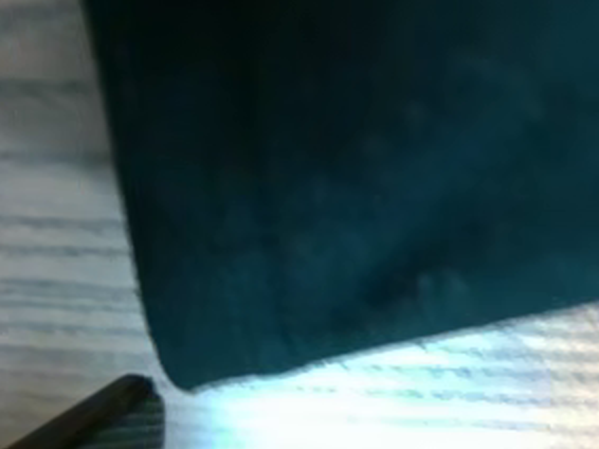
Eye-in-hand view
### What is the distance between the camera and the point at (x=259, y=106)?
About 10.9 cm

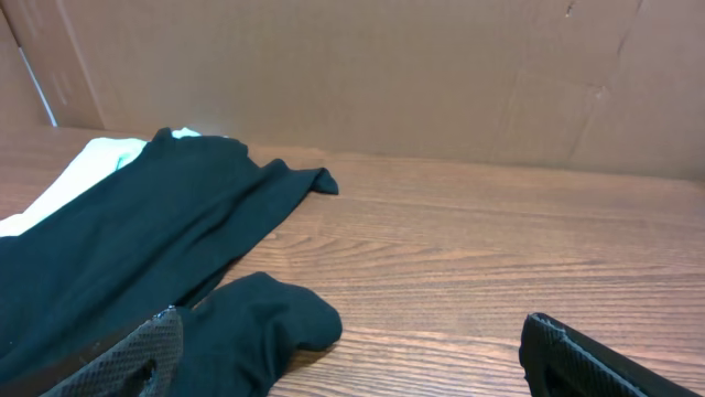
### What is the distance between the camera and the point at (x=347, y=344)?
About 28.5 cm

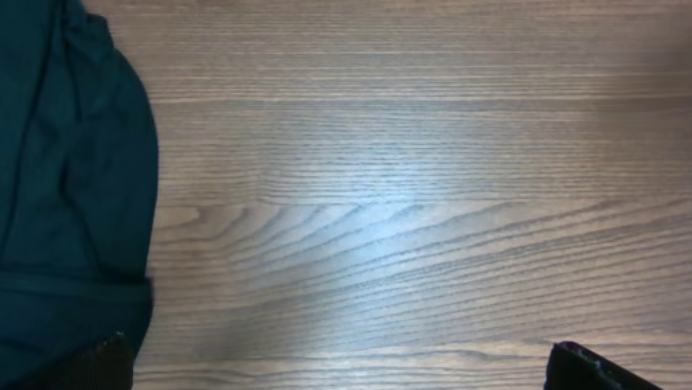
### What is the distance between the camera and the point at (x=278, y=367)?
About 34.7 cm

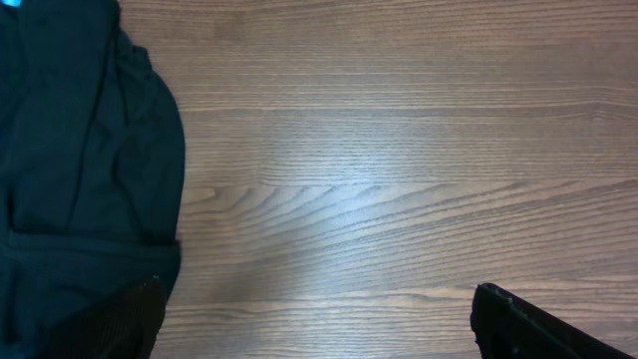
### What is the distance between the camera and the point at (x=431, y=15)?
About 40.9 cm

